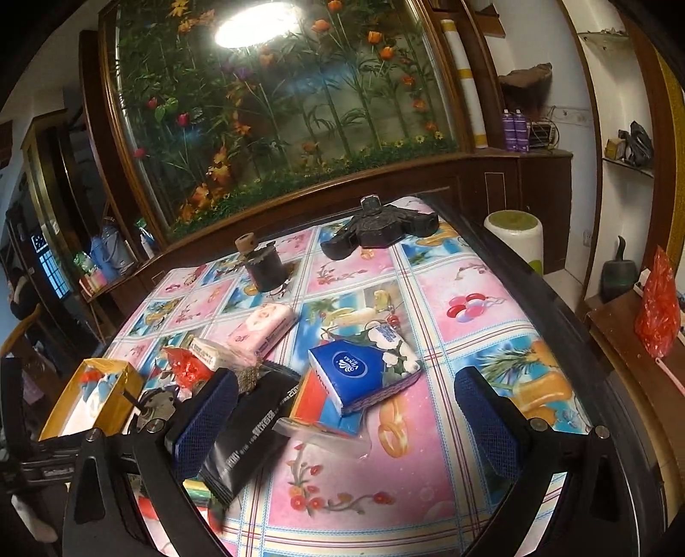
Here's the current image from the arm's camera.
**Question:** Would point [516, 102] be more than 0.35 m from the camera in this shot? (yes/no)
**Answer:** yes

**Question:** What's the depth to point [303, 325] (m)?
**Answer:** 0.325 m

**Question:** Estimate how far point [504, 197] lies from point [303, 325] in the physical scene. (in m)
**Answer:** 1.247 m

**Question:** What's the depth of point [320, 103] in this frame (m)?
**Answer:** 1.035 m

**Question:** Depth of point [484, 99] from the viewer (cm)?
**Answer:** 96.8 cm

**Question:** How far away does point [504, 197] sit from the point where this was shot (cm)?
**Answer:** 108.8 cm

